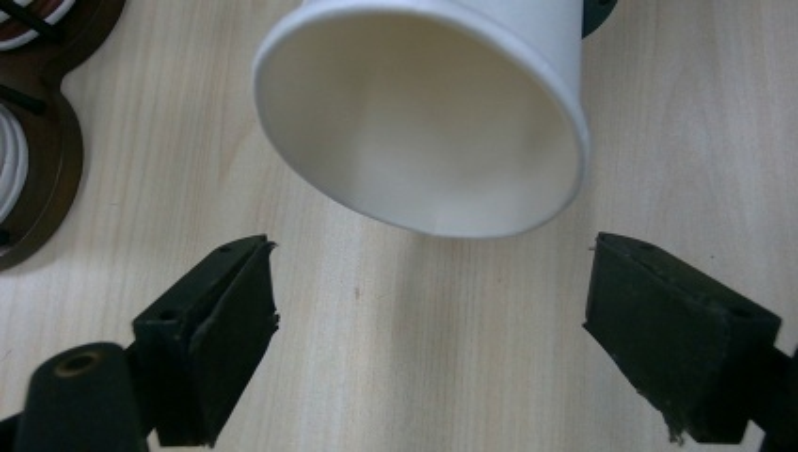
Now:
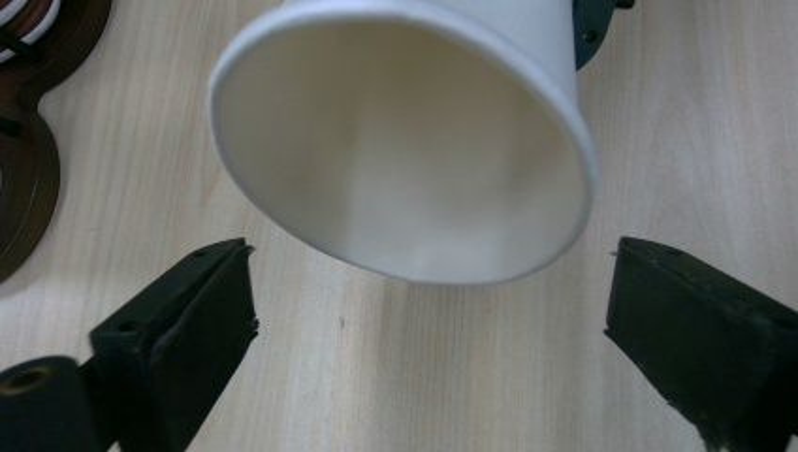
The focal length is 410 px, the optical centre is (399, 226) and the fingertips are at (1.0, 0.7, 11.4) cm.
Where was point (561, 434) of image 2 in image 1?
[571, 399]
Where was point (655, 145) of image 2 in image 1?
[668, 117]
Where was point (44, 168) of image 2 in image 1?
[68, 145]
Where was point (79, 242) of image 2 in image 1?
[103, 216]
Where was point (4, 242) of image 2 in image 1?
[32, 216]
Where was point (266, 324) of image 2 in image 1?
[284, 296]
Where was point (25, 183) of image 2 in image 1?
[51, 160]
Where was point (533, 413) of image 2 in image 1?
[543, 379]
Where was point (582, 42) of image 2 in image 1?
[594, 6]
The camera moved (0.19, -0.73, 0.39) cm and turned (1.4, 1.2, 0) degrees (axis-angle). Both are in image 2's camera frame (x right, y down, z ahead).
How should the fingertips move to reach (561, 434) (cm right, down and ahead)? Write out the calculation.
Same point in image 1: (571, 399)
Lens distortion: small
Without the rotation = (571, 399) rotated by (-1.4, -1.2, 0) degrees = (563, 409)
Shift in y = 409 − 434 = -25 px
Pixels from centre = 409 − 226 = 183 px
Depth = (focal length × move down − pixels from centre × move ahead) / shift = (410 × (-0.73) − 183 × 0.39) / (-25) = (-299.3 − 71.37) / (-25) = -370.67 / (-25) = 14.8 cm
Right of the camera = (x − centre x) × depth / focal length = (561 − 399) × 14.8 / 410 = 5.8 cm
Down from the camera = (y − centre y) × depth / focal length = (434 − 226) × 14.8 / 410 = 7.5 cm
Offset = (right, down, depth) − fingertips = (5.8, 7.5, 14.8) − (1.0, 0.7, 11.4) = (4.8, 6.8, 3.4) cm
Between the fingers? no
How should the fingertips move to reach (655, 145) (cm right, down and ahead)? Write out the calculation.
Same point in image 1: (668, 117)
Lens distortion: small, but the point shifts too little to triangulate reliably
Estimated depth ≈ 16.2 cm
Right of the camera = (x − centre x) × depth / focal length = (655 − 399) × 16.2 / 410 = 10.1 cm
Down from the camera = (y − centre y) × depth / focal length = (145 − 226) × 16.2 / 410 = -3.2 cm
Offset = (right, down, depth) − fingertips = (10.1, -3.2, 16.2) − (1.0, 0.7, 11.4) = (9.1, -3.9, 4.8) cm
Between the fingers? no
